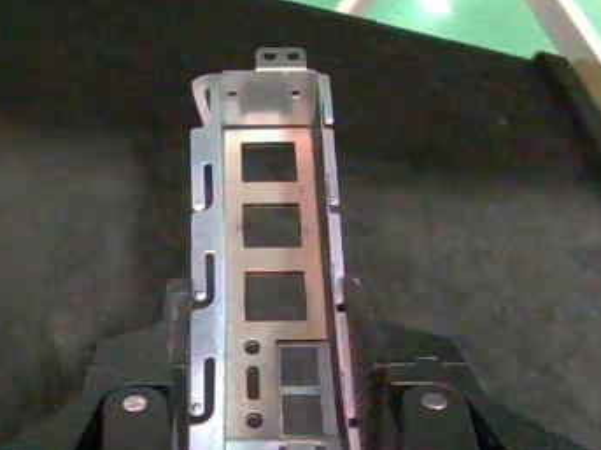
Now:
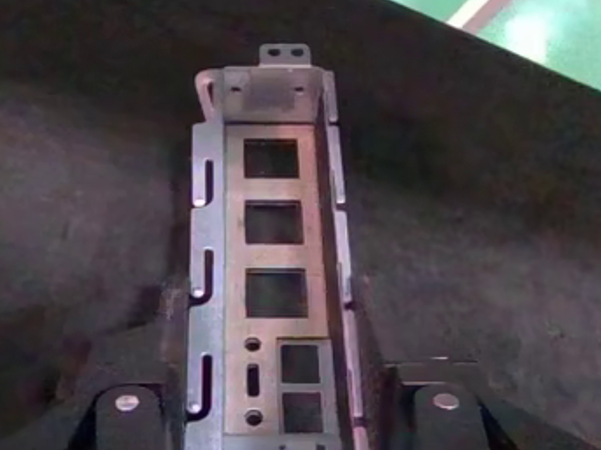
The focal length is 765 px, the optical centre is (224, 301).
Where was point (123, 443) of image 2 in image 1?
on the gripper
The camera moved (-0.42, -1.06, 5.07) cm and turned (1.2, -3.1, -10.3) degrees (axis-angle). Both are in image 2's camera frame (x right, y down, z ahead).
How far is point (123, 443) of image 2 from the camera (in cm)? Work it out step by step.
In image 1: it moves with the camera, so can't triangulate
Depth ≈ 10.9 cm
